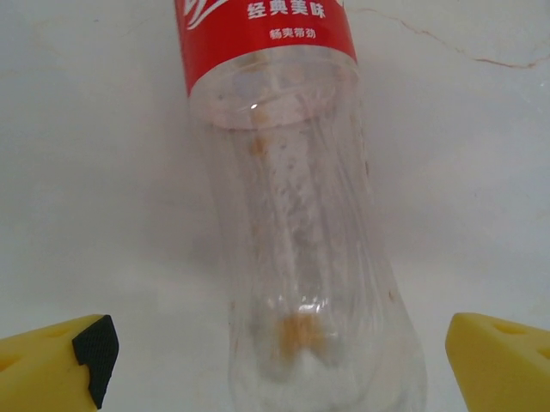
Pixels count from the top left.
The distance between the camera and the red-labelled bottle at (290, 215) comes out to 14.9 cm.
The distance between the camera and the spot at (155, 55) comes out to 14.8 cm.
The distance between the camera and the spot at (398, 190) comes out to 16.1 cm.
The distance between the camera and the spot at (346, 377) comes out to 14.2 cm.
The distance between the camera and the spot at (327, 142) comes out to 15.8 cm.
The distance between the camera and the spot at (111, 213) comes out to 13.4 cm.
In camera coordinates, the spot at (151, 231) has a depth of 13.6 cm.
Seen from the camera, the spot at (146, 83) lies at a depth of 14.5 cm.
